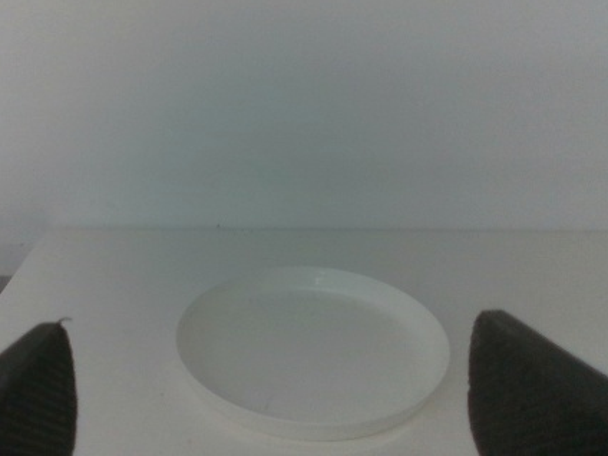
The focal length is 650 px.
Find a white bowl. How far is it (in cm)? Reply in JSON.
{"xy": [311, 349], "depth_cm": 46.4}
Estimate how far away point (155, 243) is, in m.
0.633
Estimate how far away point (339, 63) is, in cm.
59.5
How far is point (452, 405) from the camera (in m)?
0.411
